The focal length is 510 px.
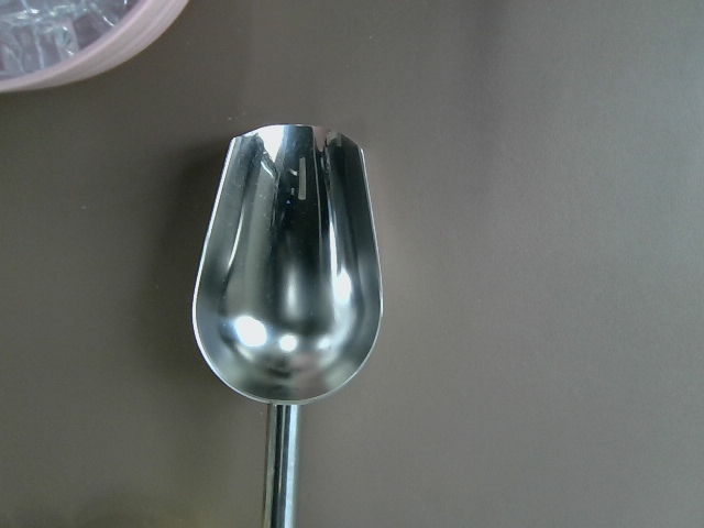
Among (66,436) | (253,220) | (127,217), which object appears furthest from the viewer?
(66,436)

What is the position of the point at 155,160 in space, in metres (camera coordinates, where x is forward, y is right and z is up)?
(0.290, -0.113, 0.058)

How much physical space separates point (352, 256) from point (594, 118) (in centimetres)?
15.6

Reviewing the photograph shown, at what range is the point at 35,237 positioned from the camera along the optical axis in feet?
0.978

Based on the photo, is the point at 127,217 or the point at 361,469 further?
the point at 361,469

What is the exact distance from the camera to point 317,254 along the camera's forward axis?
278 mm

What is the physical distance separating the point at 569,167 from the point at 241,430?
0.822 feet

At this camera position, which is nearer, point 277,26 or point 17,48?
point 17,48

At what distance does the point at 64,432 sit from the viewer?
12.51 inches

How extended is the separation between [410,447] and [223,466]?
118 mm

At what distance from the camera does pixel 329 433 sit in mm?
316

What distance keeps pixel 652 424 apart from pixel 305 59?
11.84 inches

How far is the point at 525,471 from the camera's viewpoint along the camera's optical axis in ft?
1.046

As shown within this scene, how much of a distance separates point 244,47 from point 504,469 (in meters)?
0.295

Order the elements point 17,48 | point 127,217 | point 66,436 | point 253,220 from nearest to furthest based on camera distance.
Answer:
point 17,48 < point 253,220 < point 127,217 < point 66,436

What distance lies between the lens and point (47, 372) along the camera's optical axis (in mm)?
311

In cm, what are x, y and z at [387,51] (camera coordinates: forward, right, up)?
(28.0, 1.9, 11.6)

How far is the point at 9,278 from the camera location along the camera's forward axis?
30.2 centimetres

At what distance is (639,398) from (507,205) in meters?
0.146

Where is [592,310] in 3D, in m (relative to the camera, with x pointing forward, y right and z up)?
(0.302, 0.142, -0.029)

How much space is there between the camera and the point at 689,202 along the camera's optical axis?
291 mm

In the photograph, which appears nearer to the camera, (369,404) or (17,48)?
(17,48)

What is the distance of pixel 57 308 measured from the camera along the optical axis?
1.000ft
